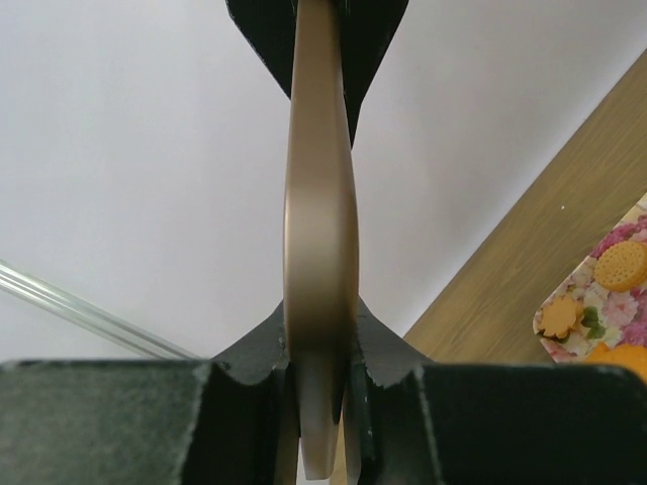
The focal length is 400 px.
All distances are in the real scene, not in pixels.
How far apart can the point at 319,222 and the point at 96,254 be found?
0.720 m

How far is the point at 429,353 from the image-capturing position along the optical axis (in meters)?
0.586

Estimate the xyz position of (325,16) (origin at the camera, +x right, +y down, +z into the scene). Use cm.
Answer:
(-0.1, -6.6, 11.2)

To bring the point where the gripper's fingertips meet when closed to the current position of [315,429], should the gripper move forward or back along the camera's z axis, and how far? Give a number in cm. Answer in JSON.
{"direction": "back", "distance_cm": 5.7}

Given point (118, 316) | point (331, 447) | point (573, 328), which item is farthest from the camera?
point (118, 316)

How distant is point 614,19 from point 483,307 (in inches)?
15.89

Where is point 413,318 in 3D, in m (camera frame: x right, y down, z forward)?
(0.153, 0.129, 0.695)

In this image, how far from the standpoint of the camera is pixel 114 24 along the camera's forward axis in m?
0.513

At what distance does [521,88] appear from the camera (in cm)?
53.9

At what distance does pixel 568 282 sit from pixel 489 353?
127mm

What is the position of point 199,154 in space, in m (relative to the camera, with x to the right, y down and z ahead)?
(-0.192, -0.138, 0.595)

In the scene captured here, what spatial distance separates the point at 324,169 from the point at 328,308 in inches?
1.03

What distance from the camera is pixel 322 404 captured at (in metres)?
0.085

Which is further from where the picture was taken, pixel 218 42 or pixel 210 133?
pixel 210 133

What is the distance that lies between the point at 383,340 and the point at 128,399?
0.067m

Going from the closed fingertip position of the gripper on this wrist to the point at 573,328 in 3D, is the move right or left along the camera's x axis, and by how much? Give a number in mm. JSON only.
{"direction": "right", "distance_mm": 228}

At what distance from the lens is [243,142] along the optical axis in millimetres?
587

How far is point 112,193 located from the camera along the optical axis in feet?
2.038

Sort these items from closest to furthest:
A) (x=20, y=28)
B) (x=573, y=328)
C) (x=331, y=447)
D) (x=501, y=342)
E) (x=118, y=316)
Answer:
(x=331, y=447) → (x=573, y=328) → (x=501, y=342) → (x=20, y=28) → (x=118, y=316)

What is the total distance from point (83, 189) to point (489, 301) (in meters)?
0.628

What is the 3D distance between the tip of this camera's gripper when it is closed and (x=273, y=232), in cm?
50.4

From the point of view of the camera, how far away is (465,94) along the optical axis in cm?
54.6

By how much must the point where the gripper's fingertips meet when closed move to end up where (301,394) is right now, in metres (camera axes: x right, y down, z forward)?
(-0.003, 0.014, -0.066)

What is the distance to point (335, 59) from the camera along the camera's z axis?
100 mm

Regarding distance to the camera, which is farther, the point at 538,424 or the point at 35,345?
the point at 35,345

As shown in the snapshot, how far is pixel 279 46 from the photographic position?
0.482 feet

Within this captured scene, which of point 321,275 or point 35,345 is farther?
point 35,345
